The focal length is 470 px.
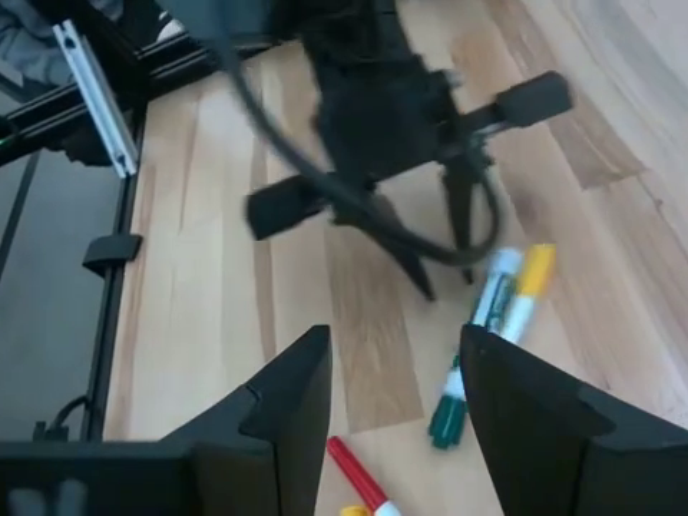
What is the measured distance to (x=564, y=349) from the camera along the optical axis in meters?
0.255

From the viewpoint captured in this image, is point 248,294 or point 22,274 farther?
point 22,274

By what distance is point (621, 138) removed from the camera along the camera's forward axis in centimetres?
30.4

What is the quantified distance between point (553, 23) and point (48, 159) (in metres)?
2.358

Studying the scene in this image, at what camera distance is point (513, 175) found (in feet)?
1.048

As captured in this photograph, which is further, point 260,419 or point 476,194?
point 476,194

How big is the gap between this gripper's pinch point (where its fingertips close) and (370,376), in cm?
18.6

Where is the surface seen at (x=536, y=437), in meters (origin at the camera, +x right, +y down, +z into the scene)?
(0.029, 0.027, 0.070)

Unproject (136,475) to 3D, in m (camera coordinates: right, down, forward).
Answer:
(-0.016, 0.017, 0.036)

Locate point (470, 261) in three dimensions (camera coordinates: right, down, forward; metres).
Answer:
(0.079, 0.002, 0.287)

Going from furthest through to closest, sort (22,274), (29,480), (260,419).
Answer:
1. (22,274)
2. (260,419)
3. (29,480)

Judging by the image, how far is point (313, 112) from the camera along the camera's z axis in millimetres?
424

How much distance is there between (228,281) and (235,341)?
5.2 centimetres

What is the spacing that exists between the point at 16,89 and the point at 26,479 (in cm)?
172.9

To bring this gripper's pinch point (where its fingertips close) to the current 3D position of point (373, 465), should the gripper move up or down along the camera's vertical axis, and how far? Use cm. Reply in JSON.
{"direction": "down", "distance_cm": 9.8}

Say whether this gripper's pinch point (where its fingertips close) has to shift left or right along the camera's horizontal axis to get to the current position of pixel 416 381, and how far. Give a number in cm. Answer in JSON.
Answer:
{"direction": "right", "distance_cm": 3.1}

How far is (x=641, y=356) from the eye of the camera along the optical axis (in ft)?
0.787

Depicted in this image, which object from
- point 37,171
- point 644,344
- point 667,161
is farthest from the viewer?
point 37,171

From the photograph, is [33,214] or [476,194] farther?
[33,214]

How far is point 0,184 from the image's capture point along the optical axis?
7.285ft

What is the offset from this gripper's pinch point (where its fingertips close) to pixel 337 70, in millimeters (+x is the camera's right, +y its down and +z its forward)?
(-15, -113, 125)

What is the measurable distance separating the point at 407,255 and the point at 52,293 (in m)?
1.763

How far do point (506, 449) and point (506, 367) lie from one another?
14 mm

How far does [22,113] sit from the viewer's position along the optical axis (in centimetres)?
57.4

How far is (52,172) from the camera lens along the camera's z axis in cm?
206.8

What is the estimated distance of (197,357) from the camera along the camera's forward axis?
33.9cm
